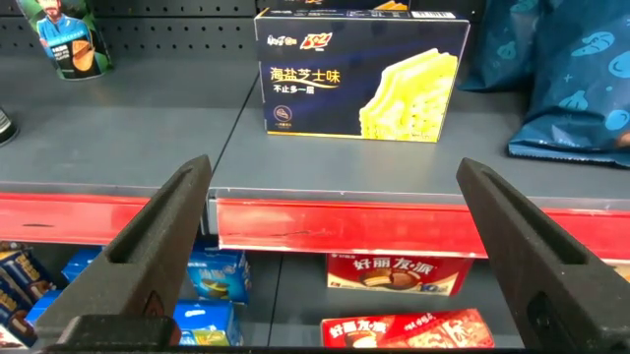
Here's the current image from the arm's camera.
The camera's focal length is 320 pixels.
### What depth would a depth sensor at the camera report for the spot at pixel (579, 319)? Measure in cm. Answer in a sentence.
It's roughly 6.5 centimetres from the lens.

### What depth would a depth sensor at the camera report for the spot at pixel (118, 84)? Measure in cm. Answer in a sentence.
It's roughly 42.2 centimetres from the lens.

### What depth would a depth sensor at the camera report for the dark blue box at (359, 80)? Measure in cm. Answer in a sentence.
It's roughly 27.5 centimetres from the lens.

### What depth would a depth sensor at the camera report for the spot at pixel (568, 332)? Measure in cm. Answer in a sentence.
It's roughly 6.8 centimetres from the lens.

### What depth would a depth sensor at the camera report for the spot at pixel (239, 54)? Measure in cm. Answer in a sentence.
It's roughly 50.2 centimetres from the lens.

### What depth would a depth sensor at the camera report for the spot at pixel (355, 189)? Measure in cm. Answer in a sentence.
It's roughly 25.1 centimetres from the lens.

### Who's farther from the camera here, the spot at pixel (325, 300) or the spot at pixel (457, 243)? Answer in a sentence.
I'd go with the spot at pixel (325, 300).

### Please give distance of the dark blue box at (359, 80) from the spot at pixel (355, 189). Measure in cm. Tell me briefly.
roughly 9.6 centimetres

